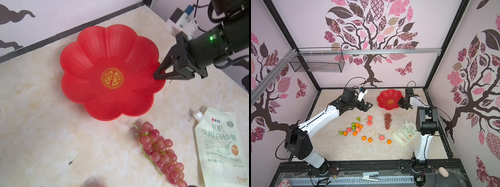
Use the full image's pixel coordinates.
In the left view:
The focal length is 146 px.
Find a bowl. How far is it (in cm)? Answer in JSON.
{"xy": [98, 55], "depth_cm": 41.0}
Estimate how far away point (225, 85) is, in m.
0.495
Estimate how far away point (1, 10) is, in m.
0.336
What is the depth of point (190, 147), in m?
0.369
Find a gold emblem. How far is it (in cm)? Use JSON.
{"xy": [112, 77], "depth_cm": 39.8}
